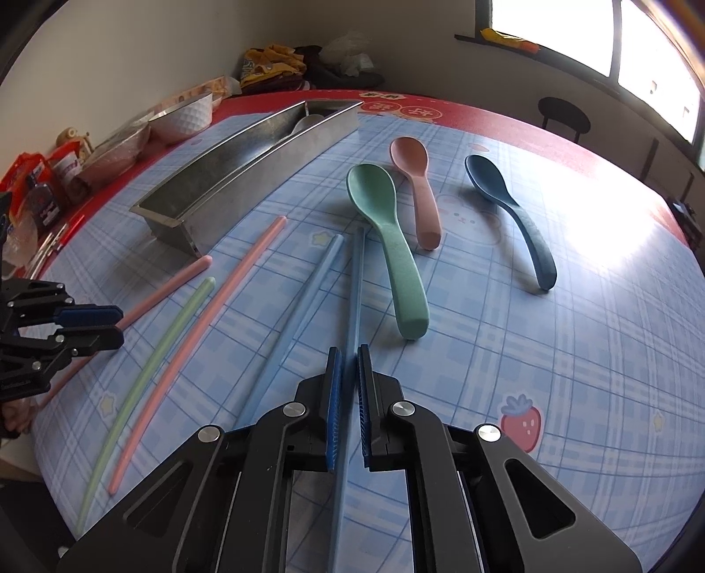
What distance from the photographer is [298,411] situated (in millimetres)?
78

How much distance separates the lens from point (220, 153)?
240 mm

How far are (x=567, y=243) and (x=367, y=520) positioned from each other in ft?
0.785

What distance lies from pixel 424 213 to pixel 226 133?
395 mm

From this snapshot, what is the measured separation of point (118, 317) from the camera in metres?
0.146

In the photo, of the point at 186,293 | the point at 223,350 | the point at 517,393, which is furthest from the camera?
the point at 186,293

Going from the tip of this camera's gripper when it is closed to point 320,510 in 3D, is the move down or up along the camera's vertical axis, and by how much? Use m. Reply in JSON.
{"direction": "down", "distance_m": 0.054}

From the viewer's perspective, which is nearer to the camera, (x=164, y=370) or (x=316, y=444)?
(x=316, y=444)

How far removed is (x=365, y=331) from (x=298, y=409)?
0.220ft

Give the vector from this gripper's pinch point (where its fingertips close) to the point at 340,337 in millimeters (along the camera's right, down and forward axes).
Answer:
(-5, -14, 9)

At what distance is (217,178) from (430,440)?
0.298 meters

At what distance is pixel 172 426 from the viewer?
10.9 centimetres

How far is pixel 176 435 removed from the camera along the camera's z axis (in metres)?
0.106

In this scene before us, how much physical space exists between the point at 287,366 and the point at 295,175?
7.51 inches

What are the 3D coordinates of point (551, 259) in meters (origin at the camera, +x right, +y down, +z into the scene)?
(0.133, -0.022, 0.141)

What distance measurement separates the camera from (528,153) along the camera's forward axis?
27.9 cm

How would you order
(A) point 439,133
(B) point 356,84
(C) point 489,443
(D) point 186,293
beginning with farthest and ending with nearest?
(B) point 356,84 > (A) point 439,133 > (D) point 186,293 > (C) point 489,443

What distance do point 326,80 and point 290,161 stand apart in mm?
904

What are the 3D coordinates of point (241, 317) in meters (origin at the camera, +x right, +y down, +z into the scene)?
(-0.061, 0.014, 0.149)

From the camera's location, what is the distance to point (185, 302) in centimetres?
15.9

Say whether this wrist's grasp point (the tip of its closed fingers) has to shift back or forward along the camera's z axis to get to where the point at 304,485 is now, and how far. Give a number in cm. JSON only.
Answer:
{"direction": "back", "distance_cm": 3.5}

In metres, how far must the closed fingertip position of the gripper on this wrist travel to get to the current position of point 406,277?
0.053

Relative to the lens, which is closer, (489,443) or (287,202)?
(489,443)

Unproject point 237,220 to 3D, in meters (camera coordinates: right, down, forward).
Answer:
(-0.089, -0.059, 0.203)

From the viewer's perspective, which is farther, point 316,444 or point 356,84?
point 356,84

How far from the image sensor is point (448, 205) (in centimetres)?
20.1

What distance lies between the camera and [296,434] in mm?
72
